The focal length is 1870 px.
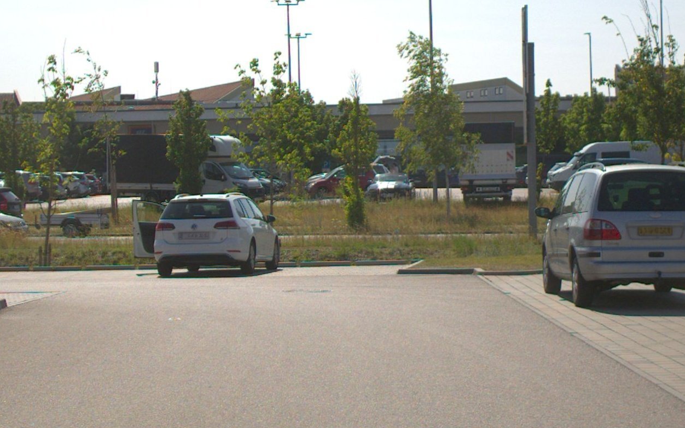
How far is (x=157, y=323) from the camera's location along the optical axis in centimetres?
1911

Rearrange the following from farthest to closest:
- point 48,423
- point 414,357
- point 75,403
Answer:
point 414,357 → point 75,403 → point 48,423

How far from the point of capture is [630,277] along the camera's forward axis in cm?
2240

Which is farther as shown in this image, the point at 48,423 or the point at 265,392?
the point at 265,392

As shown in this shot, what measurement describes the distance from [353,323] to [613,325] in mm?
2842

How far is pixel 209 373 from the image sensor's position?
1434 cm

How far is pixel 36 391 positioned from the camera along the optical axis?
12969 millimetres

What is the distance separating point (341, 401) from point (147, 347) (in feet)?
13.2

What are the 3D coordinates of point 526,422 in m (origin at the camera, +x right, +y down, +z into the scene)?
(1.16, 1.31, 11.86)

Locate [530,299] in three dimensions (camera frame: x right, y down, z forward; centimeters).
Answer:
(244, 110, 2429)

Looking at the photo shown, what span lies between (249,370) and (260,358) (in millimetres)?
994

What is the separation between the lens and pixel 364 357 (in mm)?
16072

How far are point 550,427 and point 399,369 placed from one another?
11.6 ft

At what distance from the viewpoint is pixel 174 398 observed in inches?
501

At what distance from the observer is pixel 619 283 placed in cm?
2314

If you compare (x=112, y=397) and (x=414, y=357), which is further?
(x=414, y=357)

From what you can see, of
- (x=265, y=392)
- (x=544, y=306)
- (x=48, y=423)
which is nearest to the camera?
(x=48, y=423)

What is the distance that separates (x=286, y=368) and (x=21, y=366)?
208cm

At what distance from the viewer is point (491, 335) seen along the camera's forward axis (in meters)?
18.6

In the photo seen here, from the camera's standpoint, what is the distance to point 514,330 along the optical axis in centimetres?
1935

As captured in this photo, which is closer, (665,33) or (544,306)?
(544,306)

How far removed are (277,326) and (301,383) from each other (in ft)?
17.5

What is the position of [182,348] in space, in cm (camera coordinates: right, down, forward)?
(-140, 117, 1641)
